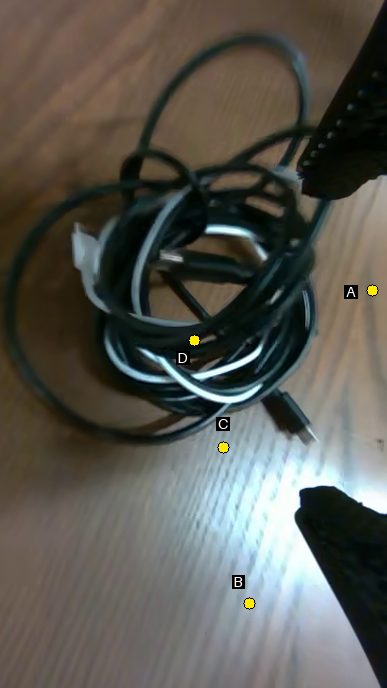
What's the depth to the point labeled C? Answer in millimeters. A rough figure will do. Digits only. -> 168
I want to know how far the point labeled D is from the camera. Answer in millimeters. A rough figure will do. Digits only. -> 142
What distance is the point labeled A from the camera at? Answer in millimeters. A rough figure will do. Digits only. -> 220
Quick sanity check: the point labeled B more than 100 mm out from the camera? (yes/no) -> Yes
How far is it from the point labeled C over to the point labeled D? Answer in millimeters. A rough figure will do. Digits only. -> 59
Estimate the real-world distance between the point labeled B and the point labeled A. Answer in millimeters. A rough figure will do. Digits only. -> 185
